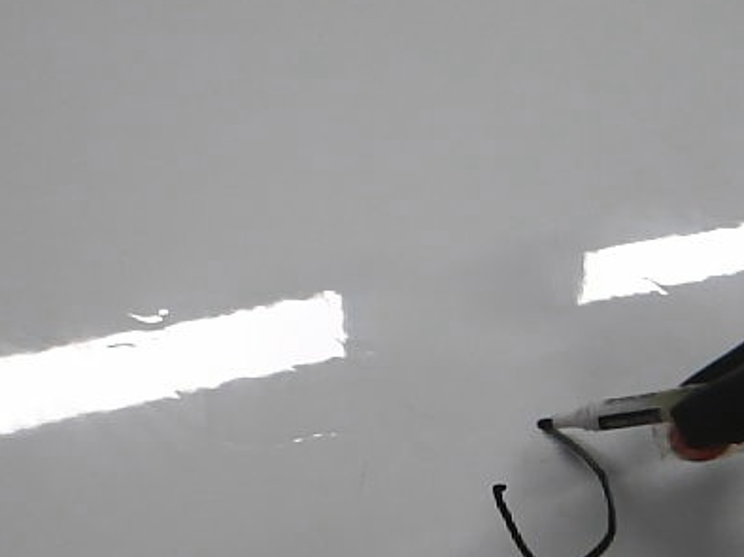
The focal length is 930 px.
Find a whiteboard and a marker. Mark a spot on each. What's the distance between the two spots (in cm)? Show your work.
Whiteboard: pixel (172, 270), depth ≈ 40.1 cm
Marker: pixel (642, 410), depth ≈ 42.3 cm
Offset across the image ≈ 21.7 cm
Depth offset = 42.3 - 40.1 = 2.2 cm
Total distance = sqrt(offset across the image^2 + depth offset^2) = sqrt(21.7^2 + 2.2^2) = 21.8 cm
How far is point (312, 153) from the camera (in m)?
0.461
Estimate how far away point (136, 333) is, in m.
0.381
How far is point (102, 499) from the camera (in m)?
0.347
